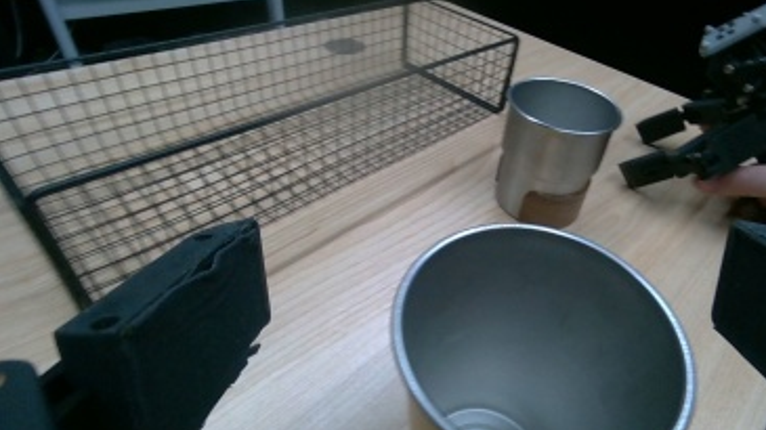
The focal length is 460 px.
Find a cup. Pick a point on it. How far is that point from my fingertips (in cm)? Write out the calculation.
Where the fingertips would meet: pixel (481, 238), depth: about 11.4 cm
Cup: pixel (542, 349), depth: about 18.9 cm
Forward = object depth - fingertip depth = 18.9 - 11.4 = 7.5 cm
Right of the fingertips: about 3.2 cm
Down from the fingertips: about 5.1 cm
Straight-line distance = sqrt(forward^2 + right^2 + down^2) = sqrt(7.5^2 + 3.2^2 + 5.1^2) = 9.6 cm
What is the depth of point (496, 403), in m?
0.214
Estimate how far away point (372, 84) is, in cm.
31.1
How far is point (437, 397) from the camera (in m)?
0.201
